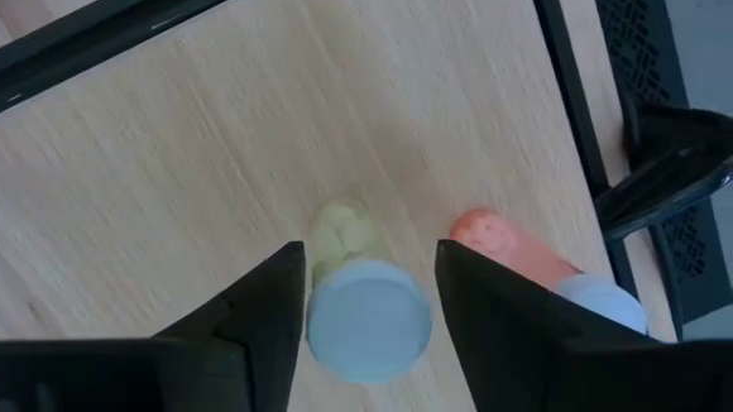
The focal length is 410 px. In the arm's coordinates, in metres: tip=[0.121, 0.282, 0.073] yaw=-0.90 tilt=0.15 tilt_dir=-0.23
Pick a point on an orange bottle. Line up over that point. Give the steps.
Orange bottle: pixel (518, 254)
Spot straight below the gripper: (370, 260)
Offset right in the picture: about 0.059 m
Offset up in the picture: about -0.014 m
Picture right, in the arm's axes = (cos(yaw), sin(yaw)) = (cos(-0.90), sin(-0.90)) = (0.622, -0.783)
Picture up, in the arm's axes = (-sin(yaw), cos(yaw)) = (0.783, 0.622)
Move = offset right * picture right + offset up * picture up = 0.059 * (0.622, -0.783) + (-0.014) * (0.783, 0.622) = (0.026, -0.055) m
Target = tip + move = (0.121, 0.282) + (0.026, -0.055) = (0.147, 0.227) m
Length of the move = sqrt(0.026^2 + (-0.055)^2) = 0.061 m
Already lined up (within 0.02 m)? 0.061 >= 0.02, so no
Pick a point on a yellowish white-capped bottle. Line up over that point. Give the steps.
Yellowish white-capped bottle: pixel (359, 305)
Spot straight below the gripper: (370, 260)
Offset right in the picture: about -0.008 m
Offset up in the picture: about 0.001 m
Picture right, in the arm's axes = (cos(yaw), sin(yaw)) = (cos(-0.90), sin(-0.90)) = (0.622, -0.783)
Picture up, in the arm's axes = (-sin(yaw), cos(yaw)) = (0.783, 0.622)
Move = offset right * picture right + offset up * picture up = -0.008 * (0.622, -0.783) + 0.001 * (0.783, 0.622) = (-0.004, 0.007) m
Target = tip + move = (0.121, 0.282) + (-0.004, 0.007) = (0.117, 0.289) m
Length of the move = sqrt((-0.004)^2 + 0.007^2) = 0.008 m
Already lined up (within 0.02 m)? 0.008 < 0.02, so yes
